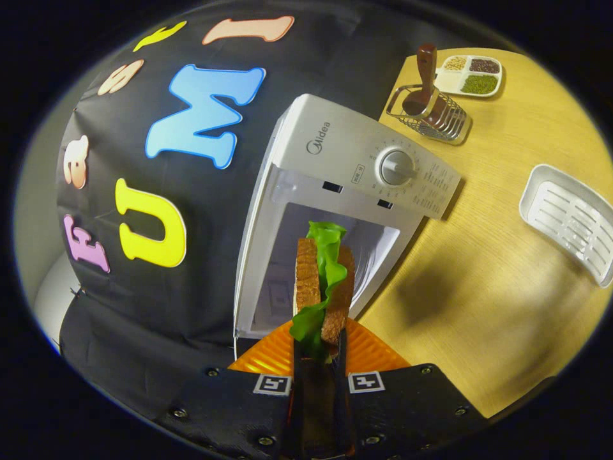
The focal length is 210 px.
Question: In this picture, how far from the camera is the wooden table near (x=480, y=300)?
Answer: 0.175 m.

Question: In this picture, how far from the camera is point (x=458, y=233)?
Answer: 0.240 m.

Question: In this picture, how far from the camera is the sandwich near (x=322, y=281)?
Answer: 0.127 m.

